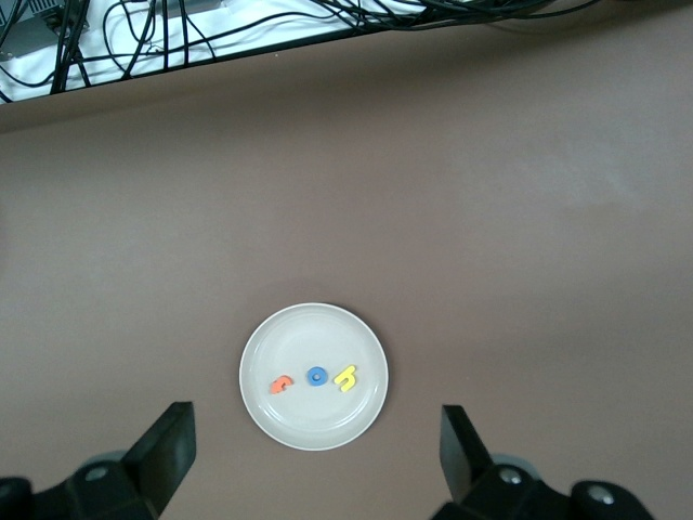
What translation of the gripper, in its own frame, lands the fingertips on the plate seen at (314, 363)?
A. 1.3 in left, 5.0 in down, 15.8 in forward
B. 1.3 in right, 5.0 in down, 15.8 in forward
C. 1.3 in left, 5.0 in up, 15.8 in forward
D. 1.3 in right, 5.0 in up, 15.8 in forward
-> A. 1.3 in left, 5.0 in down, 15.8 in forward
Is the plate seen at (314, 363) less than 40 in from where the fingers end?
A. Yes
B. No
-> A. Yes
